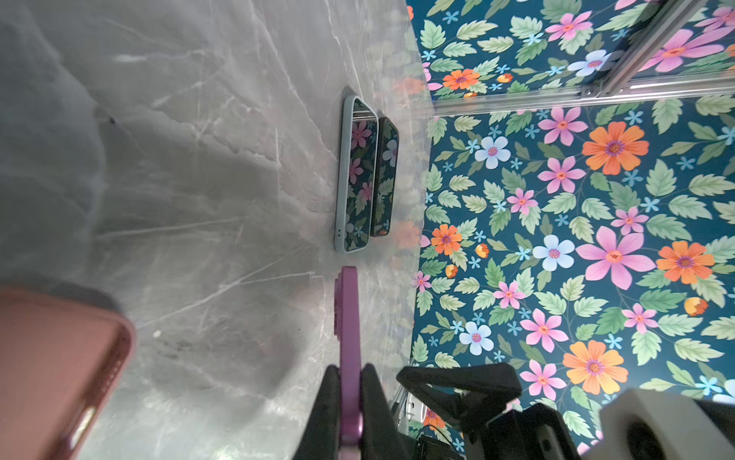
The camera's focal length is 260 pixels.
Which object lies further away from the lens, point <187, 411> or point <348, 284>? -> point <187, 411>
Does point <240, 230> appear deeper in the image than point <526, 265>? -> no
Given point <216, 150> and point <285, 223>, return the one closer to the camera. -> point <216, 150>
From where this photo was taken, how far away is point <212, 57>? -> 128 millimetres
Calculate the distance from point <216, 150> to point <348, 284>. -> 101 millimetres
